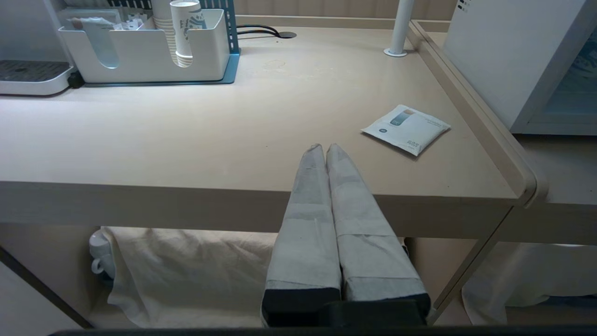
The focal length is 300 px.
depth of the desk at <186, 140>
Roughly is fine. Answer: 48 cm
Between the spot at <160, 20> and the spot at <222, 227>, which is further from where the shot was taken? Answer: The spot at <160, 20>
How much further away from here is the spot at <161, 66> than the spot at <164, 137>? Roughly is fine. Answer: 11 cm
